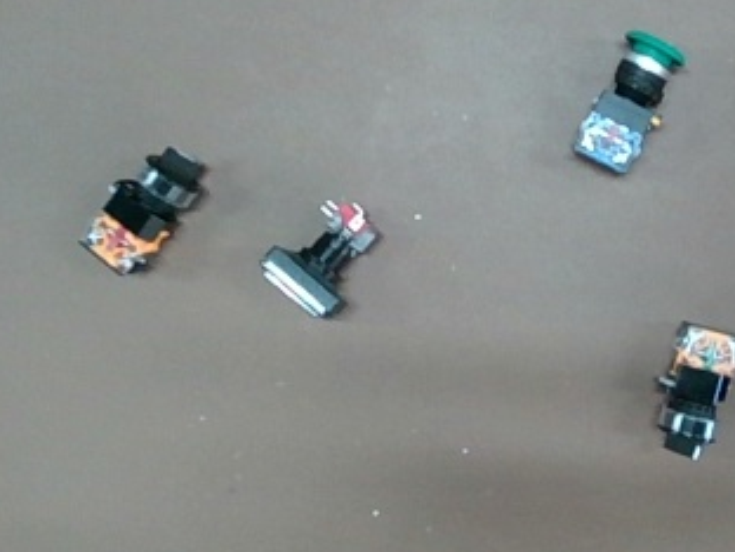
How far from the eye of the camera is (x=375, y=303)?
556 millimetres

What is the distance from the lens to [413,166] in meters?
0.547

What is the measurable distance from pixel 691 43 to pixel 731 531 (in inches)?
11.56

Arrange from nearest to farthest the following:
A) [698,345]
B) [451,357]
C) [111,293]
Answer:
[698,345]
[451,357]
[111,293]

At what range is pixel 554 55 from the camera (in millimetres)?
527

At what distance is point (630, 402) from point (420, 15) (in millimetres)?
262

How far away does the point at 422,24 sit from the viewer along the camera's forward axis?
0.541 metres

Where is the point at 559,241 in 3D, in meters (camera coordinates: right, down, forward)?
(0.114, -0.020, 0.533)

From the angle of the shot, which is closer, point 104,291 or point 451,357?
point 451,357

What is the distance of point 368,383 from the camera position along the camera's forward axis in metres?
0.560

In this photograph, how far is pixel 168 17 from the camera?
0.570 m

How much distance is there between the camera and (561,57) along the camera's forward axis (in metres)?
0.527

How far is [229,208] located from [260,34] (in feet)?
0.347

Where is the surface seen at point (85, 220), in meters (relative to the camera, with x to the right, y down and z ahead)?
(-0.167, -0.034, 0.587)

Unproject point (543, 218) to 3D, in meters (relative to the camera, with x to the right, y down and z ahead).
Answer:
(0.105, -0.034, 0.534)

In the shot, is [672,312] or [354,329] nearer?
[672,312]

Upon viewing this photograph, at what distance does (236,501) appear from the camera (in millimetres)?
580

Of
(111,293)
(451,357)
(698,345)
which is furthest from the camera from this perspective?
(111,293)

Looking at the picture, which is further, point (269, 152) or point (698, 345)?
point (269, 152)

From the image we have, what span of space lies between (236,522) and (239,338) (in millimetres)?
113

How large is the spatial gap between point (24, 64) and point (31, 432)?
22.4 cm

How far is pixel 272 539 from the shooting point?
0.577 m
